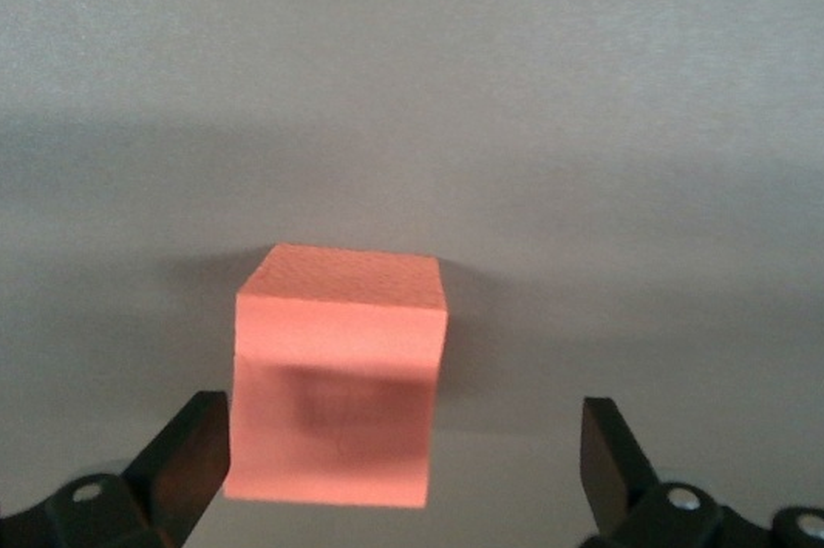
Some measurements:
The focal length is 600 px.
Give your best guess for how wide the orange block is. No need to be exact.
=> 0.05 meters
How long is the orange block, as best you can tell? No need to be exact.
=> 0.08 meters
